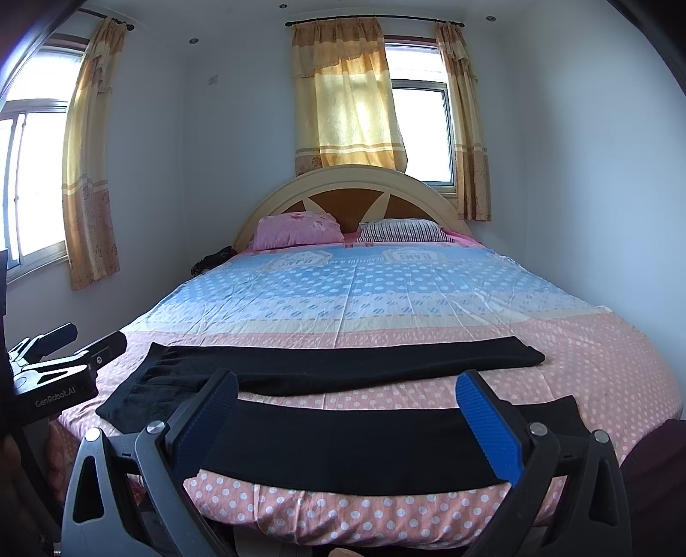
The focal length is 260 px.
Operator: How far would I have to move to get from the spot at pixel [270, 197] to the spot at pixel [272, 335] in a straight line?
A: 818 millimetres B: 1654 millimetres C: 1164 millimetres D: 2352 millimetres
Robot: B
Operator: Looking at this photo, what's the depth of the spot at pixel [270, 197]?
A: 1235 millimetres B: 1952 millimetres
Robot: B
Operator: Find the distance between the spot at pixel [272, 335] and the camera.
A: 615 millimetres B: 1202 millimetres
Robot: A
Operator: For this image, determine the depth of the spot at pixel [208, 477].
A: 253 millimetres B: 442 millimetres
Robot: A
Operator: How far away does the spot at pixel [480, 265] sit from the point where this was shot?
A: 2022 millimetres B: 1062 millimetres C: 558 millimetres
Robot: B
